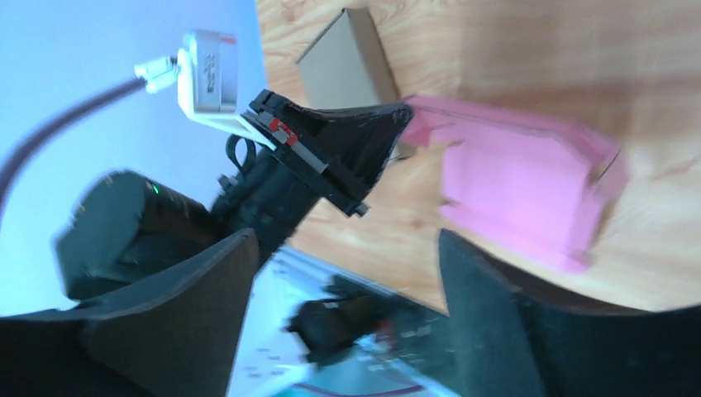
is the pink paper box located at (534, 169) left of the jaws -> no
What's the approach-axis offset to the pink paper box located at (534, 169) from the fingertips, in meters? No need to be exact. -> 0.15m
